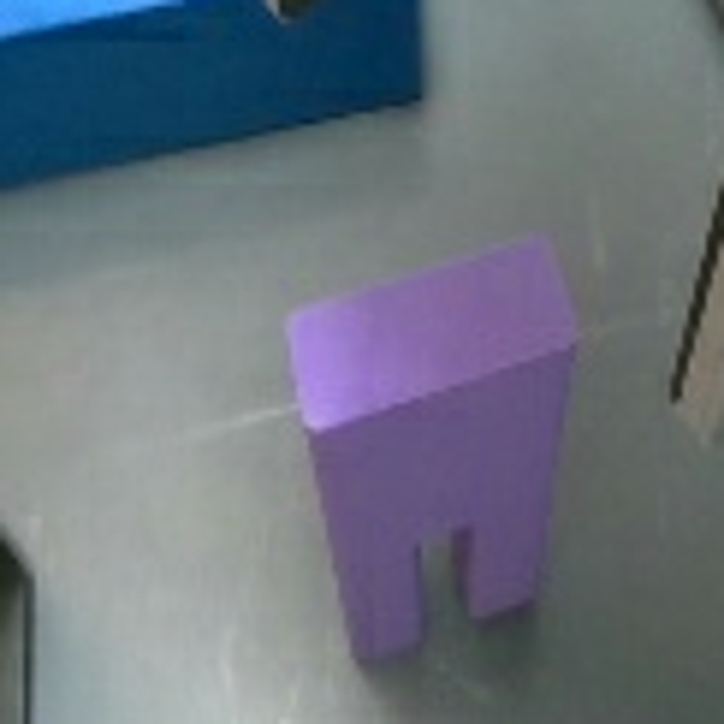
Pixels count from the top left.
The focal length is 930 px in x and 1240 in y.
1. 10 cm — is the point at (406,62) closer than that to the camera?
No
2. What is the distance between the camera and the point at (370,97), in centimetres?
About 32.7 cm
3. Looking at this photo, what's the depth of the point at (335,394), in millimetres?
About 170 mm
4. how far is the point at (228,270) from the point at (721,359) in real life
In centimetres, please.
About 20.8 cm
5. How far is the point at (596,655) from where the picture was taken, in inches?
About 9.7 in
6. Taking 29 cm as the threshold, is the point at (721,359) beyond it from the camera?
No
